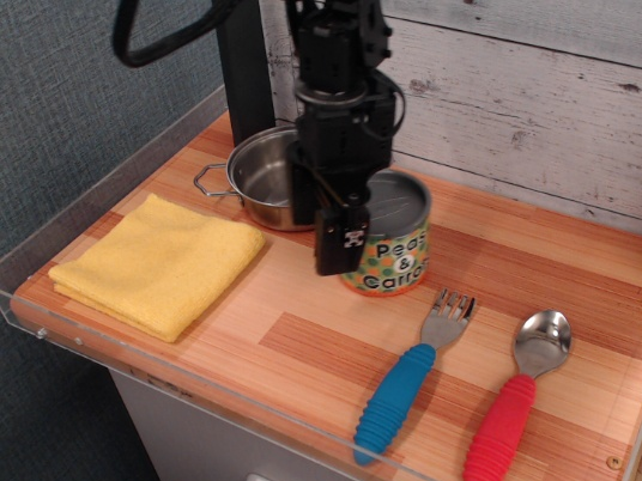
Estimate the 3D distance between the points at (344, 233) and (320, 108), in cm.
6.8
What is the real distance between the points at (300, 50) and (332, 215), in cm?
8.8
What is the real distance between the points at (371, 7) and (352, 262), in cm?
14.7
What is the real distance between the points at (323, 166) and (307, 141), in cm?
2.0
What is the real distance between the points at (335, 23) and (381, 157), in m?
0.08
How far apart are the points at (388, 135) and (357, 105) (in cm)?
2.8
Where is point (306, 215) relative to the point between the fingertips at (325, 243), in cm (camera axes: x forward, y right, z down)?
1.6, -1.4, -1.9
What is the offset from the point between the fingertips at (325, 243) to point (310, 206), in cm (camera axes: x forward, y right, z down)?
1.3, -1.0, -2.5
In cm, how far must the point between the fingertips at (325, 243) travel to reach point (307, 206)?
3.0
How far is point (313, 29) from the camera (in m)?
0.37
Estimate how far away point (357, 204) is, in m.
0.39
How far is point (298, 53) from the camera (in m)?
0.38
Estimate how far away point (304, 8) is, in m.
0.38
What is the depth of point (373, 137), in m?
0.41
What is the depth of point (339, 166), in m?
0.41
